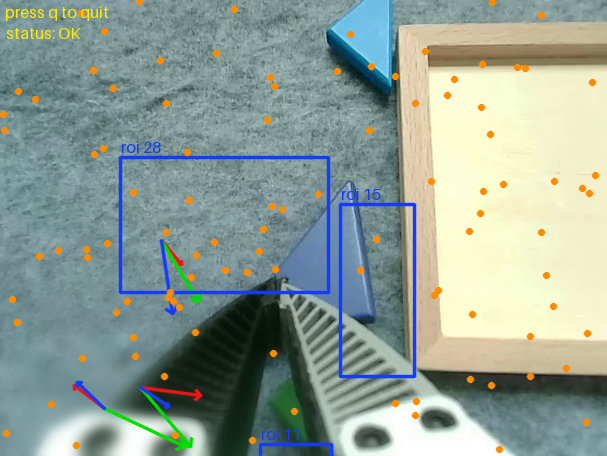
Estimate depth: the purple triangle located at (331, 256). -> 13.5 centimetres
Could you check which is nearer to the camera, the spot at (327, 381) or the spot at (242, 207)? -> the spot at (327, 381)
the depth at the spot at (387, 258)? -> 14.6 centimetres
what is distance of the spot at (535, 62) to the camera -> 15.6 centimetres
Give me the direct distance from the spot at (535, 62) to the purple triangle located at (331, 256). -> 10.4 centimetres
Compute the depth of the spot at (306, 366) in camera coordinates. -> 9.3 centimetres
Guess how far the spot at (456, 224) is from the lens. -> 14.4 centimetres
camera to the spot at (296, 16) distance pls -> 17.3 centimetres
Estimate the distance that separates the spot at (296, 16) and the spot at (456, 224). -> 10.4 centimetres
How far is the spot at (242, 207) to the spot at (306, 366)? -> 7.5 centimetres
